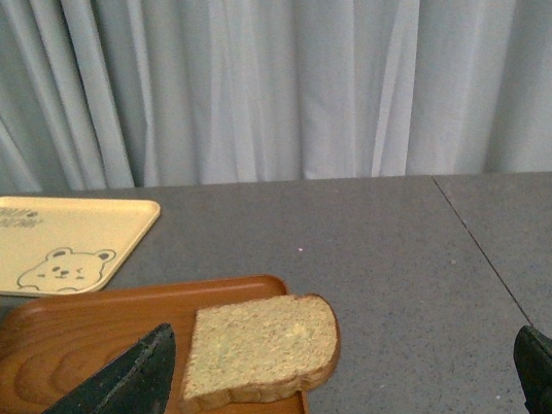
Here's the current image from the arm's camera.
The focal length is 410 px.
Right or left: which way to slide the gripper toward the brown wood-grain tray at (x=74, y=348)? left
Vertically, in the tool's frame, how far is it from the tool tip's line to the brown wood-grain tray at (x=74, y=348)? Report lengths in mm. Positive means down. 223
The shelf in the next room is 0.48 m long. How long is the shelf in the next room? 0.48 m
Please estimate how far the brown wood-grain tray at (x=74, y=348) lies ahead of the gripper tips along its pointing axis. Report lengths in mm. 223
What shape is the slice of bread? The slice is roughly rectangular with a rounded top end.
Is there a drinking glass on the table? No, there isn't.
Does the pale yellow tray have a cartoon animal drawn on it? Yes, a simple bear is drawn on it.
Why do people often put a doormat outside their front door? It lets people wipe dirt off their shoes before coming inside.
